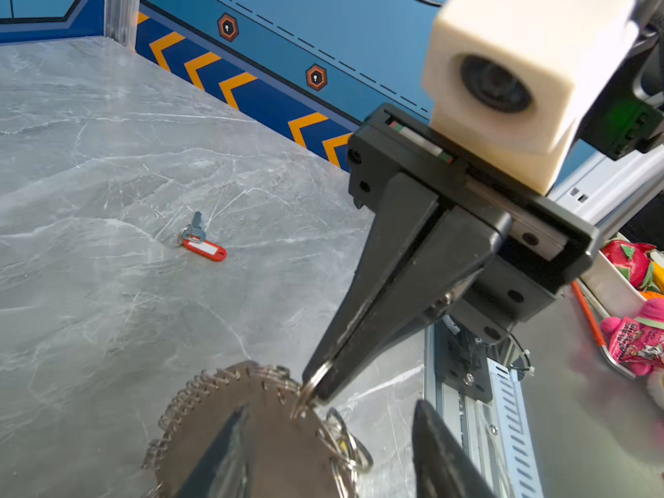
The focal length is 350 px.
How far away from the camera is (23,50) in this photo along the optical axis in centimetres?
50.2

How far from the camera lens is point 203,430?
0.432ft

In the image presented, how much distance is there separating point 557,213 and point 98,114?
561 mm

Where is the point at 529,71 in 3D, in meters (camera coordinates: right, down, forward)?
(0.038, -0.032, 0.065)

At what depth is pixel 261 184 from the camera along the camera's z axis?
1.719 ft

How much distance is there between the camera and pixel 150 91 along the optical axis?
0.573 m

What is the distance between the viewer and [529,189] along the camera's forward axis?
0.133m

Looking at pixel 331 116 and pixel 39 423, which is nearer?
pixel 39 423

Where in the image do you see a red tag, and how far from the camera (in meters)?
(203, 244), 0.391 meters

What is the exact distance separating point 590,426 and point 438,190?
0.499 m

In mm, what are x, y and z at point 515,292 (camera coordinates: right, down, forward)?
(80, 17, 153)

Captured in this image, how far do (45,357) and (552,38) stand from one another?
335mm

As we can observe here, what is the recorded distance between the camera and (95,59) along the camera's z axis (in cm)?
56.9

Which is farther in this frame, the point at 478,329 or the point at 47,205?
the point at 47,205

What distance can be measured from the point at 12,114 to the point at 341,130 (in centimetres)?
50.7

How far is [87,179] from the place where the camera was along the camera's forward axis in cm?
38.7

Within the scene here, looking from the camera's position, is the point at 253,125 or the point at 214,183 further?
the point at 253,125

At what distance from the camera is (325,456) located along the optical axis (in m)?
0.121
